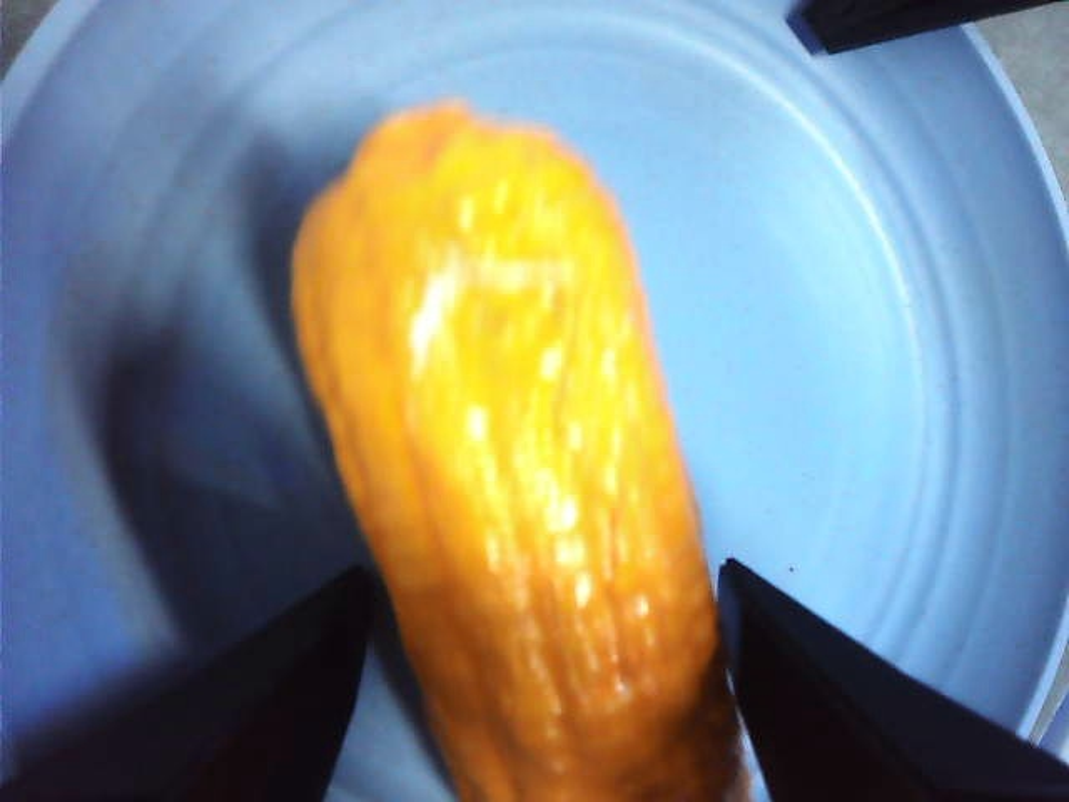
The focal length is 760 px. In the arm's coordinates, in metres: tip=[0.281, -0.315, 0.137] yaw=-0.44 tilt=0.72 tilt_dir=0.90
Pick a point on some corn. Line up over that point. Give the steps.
Corn: pixel (518, 502)
Where the gripper would land: (553, 584)
Gap right in the picture: about -0.011 m
Gap up in the picture: about 0.006 m
Picture right, in the arm's axes = (cos(yaw), sin(yaw)) = (cos(-0.44), sin(-0.44)) = (0.905, -0.426)
Picture up, in the arm's axes = (-sin(yaw), cos(yaw)) = (0.426, 0.905)
Move = gap right * picture right + gap up * picture up = -0.011 * (0.905, -0.426) + 0.006 * (0.426, 0.905) = (-0.007, 0.010) m
New position = tip + move = (0.281, -0.315) + (-0.007, 0.010) = (0.274, -0.305) m
Distance to move = sqrt((-0.007)^2 + 0.010^2) = 0.012 m
Lined up before the move (within 0.02 m)? 0.012 < 0.02, so yes
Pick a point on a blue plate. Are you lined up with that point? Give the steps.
Blue plate: pixel (869, 335)
Where the gripper would land: (553, 584)
Gap right in the picture: about 0.077 m
Gap up in the picture: about 0.059 m
Picture right, in the arm's axes = (cos(yaw), sin(yaw)) = (cos(-0.44), sin(-0.44)) = (0.905, -0.426)
Picture up, in the arm's axes = (-sin(yaw), cos(yaw)) = (0.426, 0.905)
Move = gap right * picture right + gap up * picture up = 0.077 * (0.905, -0.426) + 0.059 * (0.426, 0.905) = (0.095, 0.021) m
New position = tip + move = (0.281, -0.315) + (0.095, 0.021) = (0.376, -0.294) m
Distance to move = sqrt(0.095^2 + 0.021^2) = 0.097 m
Lined up (within 0.02 m)? 0.097 >= 0.02, so no
